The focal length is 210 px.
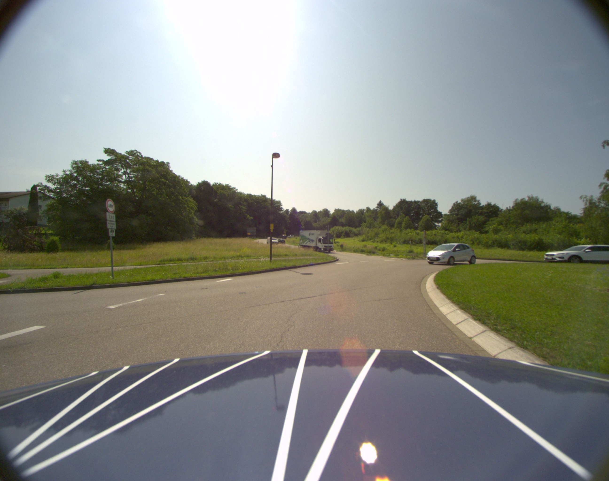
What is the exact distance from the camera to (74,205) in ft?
122

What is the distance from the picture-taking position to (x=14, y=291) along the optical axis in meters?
7.08

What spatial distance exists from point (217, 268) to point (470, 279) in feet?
37.9

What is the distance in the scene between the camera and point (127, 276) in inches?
403

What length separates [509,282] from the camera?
7185 millimetres

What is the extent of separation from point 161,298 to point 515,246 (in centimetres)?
4760

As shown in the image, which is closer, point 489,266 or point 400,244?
point 489,266

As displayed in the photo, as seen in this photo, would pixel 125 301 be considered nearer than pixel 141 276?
Yes

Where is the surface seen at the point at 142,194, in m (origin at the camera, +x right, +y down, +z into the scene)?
(-38.18, -11.29, 49.87)

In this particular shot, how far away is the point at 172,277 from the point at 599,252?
29142 mm

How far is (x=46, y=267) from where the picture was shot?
13859 mm

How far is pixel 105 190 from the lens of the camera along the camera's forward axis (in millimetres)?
40028

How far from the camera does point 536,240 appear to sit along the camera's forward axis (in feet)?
108

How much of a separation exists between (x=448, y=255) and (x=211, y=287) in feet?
48.9

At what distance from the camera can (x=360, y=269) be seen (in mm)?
12937

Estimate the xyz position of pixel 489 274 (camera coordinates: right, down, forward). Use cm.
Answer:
(778, 134, 903)

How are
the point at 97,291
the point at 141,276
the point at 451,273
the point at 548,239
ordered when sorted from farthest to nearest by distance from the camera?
the point at 548,239, the point at 141,276, the point at 451,273, the point at 97,291

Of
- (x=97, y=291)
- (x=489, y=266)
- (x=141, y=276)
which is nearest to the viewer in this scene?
(x=97, y=291)

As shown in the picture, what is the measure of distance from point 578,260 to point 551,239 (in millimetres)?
22889

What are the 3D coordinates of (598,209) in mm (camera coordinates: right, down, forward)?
(39295, -4535, 28692)

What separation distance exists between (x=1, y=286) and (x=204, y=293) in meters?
9.12

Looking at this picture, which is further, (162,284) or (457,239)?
(457,239)

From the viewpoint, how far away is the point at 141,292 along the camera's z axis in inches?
294
